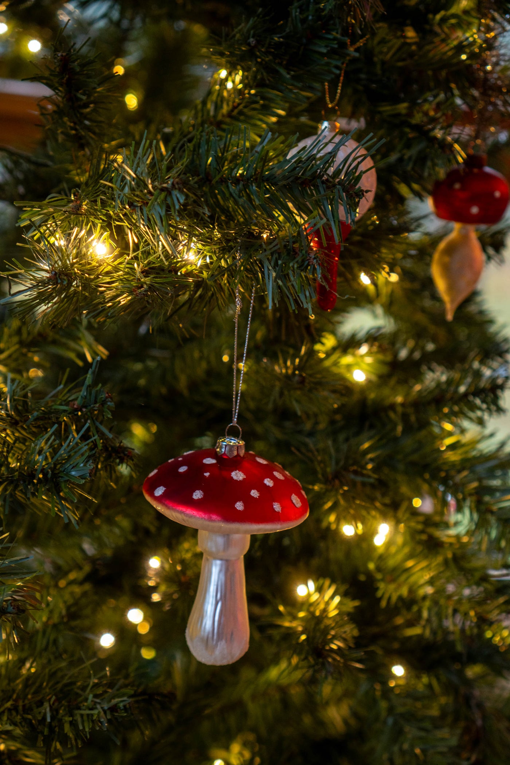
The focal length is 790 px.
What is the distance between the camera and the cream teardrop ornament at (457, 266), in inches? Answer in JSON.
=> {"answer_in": 20.3}
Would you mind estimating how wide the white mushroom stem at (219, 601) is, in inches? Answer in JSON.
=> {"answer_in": 1.1}
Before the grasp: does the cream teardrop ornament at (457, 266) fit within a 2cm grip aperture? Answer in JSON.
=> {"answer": false}
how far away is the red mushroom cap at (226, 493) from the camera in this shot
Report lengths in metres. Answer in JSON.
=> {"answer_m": 0.373}
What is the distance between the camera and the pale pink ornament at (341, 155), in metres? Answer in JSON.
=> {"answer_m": 0.393}
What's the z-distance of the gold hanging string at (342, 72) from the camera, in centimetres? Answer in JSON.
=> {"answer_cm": 41.6}
